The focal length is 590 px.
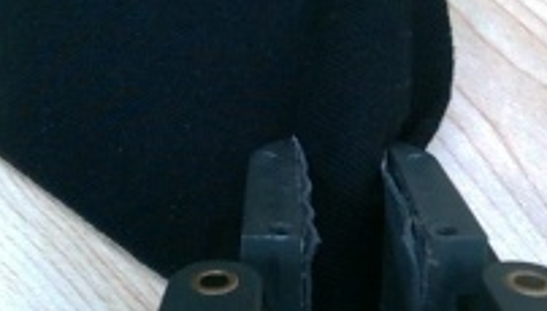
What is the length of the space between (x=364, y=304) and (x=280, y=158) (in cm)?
2.6

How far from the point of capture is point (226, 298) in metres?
0.065

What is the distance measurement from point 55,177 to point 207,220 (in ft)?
0.094

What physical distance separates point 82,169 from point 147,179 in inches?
0.43

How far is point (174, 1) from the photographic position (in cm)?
10.5

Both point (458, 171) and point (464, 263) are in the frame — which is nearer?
point (464, 263)

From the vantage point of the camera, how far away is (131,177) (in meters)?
0.097

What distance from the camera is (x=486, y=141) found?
0.119m

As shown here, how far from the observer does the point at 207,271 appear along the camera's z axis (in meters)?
0.069

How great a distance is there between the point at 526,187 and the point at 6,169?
0.102 meters

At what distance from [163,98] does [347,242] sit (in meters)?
0.039

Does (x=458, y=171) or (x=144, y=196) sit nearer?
(x=144, y=196)

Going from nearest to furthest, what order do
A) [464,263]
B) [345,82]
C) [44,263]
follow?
1. [464,263]
2. [345,82]
3. [44,263]

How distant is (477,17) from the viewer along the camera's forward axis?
124mm

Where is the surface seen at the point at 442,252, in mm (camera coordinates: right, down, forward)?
(20, 12, 69)

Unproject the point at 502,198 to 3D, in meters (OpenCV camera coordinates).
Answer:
(0.046, 0.009, 0.116)

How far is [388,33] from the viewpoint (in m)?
0.096

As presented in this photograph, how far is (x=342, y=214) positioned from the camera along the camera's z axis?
8.9 cm

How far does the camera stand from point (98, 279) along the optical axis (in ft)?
0.374

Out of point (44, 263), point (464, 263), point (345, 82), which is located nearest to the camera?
point (464, 263)

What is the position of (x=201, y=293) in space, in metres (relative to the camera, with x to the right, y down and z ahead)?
(-0.008, 0.015, 0.066)

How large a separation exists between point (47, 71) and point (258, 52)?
36 millimetres
